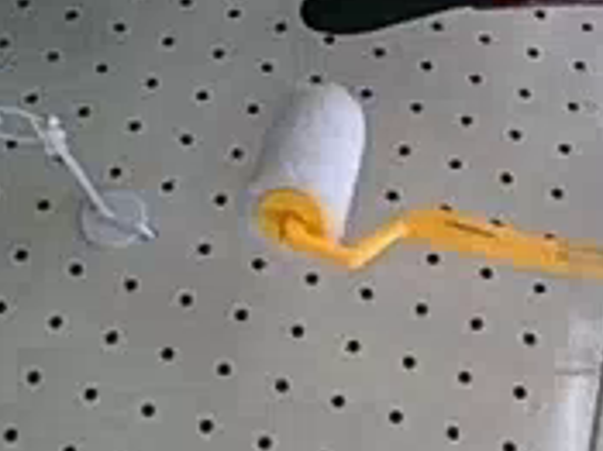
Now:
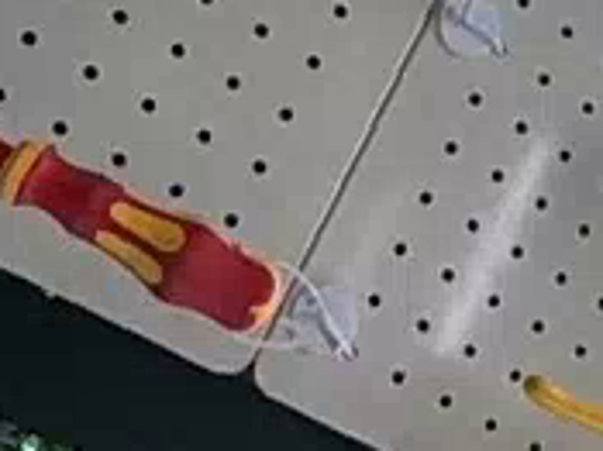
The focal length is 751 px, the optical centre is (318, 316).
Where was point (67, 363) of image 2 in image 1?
out of view
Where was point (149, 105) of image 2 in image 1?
out of view
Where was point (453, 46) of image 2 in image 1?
out of view
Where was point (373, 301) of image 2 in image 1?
out of view
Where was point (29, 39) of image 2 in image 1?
out of view
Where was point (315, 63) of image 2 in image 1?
[510, 446]
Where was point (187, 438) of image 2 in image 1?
out of view
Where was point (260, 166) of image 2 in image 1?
out of view
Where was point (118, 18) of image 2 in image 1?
out of view
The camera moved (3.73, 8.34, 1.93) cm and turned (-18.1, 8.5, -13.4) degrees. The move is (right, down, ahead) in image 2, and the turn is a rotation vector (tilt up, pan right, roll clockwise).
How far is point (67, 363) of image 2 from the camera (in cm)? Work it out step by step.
In image 1: out of view, so can't triangulate
Depth: about 38.0 cm
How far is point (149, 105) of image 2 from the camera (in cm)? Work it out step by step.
In image 1: out of view, so can't triangulate
Depth: about 35.0 cm
